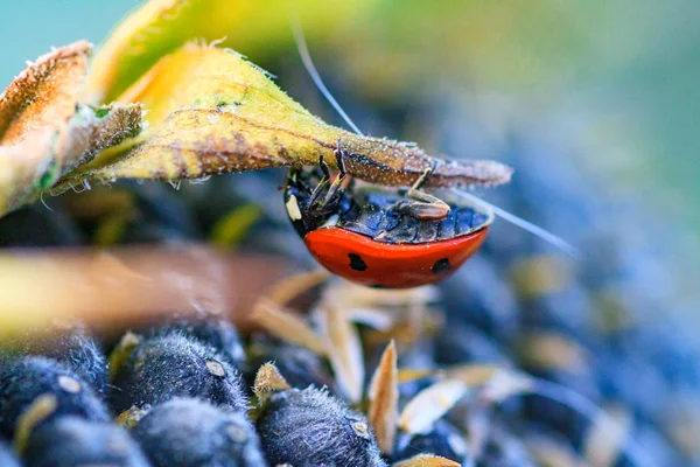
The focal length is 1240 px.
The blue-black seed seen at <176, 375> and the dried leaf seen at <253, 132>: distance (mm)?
8 millimeters
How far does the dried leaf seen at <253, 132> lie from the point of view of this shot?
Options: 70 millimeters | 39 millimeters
39 millimeters
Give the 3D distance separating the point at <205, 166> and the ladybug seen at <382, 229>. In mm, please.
12 millimeters
